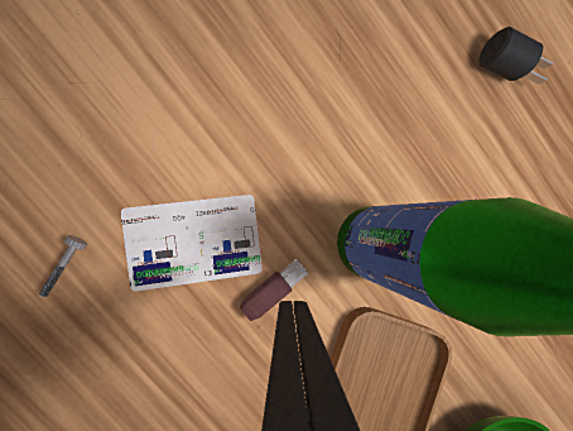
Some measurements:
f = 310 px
Is the plug at (514, 56) still farther away than 210 millimeters along the line the tool tip is pointing?

no

Compute the left/right, up/down and forward/back components of the move to the bottle, in the hand frame. Measure in mm. Roughly is fine. Answer in a sentence.

In gripper coordinates, the offset from the fingertips to the bottle is 60 millimeters right, 28 millimeters up and 18 millimeters back.

Would the tool's pointing direction hit within 40 millimeters of the card?

no

Please state the horizontal and vertical adjustment that aligns the gripper's axis with the plug at (514, 56). Measure in mm. Roughly is fine. Answer in a sentence.

You point straight at the plug at (514, 56) after moving 160 millimeters right and 113 millimeters up.

How should I move, left or right, to get my gripper in line with the bolt? Answer in a sentence.

Compared with the jaws, the bolt is off to the left.

Could you estimate how far the plug at (271, 291) is from the fingertips of the gripper (mm)? Roughly is fine. Answer in a sentence.

From the fingertips, the distance to the plug at (271, 291) comes to 74 millimeters.

Lateral offset, tool tip to the surface at (87, 186) (mm)? Roughly is fine. Answer in a sentence.

The lateral offset of the surface at (87, 186) from the gripper fingertips is 124 millimeters left.

